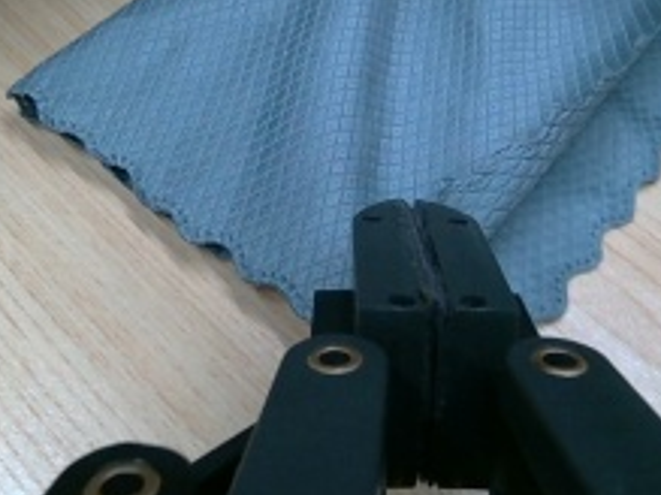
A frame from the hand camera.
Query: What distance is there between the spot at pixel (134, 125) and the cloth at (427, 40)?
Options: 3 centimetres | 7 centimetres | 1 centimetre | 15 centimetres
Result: 7 centimetres
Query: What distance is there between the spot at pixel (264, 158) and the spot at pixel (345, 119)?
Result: 2 centimetres
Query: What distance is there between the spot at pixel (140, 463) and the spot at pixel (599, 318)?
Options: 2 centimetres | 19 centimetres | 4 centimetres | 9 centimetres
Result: 9 centimetres
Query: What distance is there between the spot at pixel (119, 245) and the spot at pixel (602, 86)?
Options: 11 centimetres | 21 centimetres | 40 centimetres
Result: 11 centimetres
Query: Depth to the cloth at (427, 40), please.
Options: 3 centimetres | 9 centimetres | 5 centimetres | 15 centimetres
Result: 15 centimetres
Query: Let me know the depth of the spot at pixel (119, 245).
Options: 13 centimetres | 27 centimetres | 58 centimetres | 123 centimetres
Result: 13 centimetres
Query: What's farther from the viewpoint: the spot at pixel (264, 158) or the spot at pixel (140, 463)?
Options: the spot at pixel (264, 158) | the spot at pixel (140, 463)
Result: the spot at pixel (264, 158)
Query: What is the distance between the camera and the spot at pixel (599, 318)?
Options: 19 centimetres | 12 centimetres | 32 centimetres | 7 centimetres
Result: 12 centimetres
